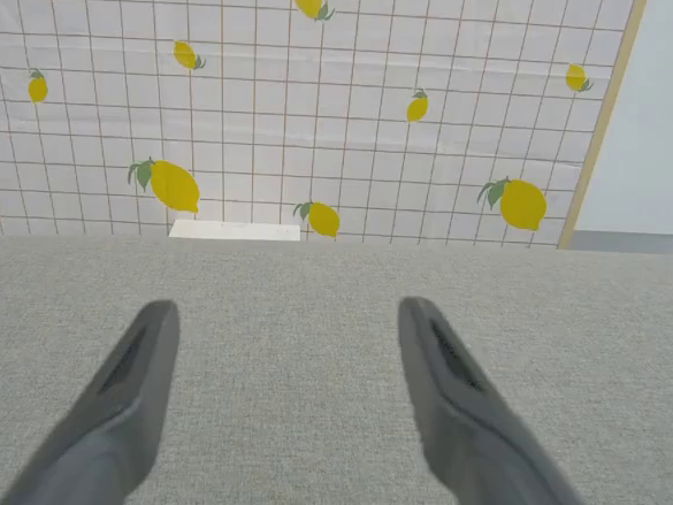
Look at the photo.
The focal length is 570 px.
Which sits in front relative to the camera, point (608, 405) or point (171, 275)? Reply in plain English.
point (608, 405)

When you look at this photo, can you tell me which of the two, point (379, 20) or point (382, 212), is positioned farther away from the camera that took it? Reply in plain English.
Point (382, 212), by depth.

Can you tell how far point (496, 162) is from the camera? Reply in plain English.
I'd say 96.8 centimetres.

Work out how far point (637, 301) is from the camera's viewpoint. Reply in plain English.
40.8 centimetres or so.

Give the depth of point (82, 148) relative to the camera. Reply in plain English.
89.6 centimetres or so.

Estimate how far point (379, 20) lies from point (82, 148) in the physical scene. Reply in plain English.
Looks like 50.5 centimetres.

